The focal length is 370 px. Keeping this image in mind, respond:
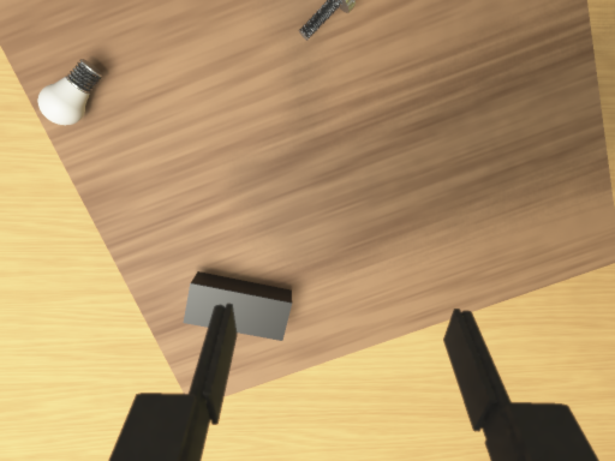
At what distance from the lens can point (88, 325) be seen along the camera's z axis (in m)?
0.273

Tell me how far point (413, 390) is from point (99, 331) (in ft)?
0.810

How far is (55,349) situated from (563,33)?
41.1cm

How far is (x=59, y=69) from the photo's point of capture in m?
0.227

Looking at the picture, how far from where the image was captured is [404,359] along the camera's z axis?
295 mm

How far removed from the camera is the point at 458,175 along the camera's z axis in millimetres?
258

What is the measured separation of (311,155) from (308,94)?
38mm

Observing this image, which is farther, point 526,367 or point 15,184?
point 526,367

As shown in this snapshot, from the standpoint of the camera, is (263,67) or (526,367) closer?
(263,67)

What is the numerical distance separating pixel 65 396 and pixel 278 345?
16.8cm

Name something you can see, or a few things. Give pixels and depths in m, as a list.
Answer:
- bulb (69,94): 0.213 m
- block (248,299): 0.249 m
- bolt (324,15): 0.217 m

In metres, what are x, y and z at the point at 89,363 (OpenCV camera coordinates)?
(-0.163, 0.099, 0.280)

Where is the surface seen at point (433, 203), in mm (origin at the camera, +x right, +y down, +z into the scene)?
(88, -19, 262)

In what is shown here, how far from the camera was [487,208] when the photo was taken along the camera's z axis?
0.869 feet

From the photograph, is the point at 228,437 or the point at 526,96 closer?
the point at 526,96

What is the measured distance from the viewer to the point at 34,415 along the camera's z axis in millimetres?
289

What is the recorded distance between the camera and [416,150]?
0.252 m

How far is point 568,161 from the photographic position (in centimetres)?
25.9
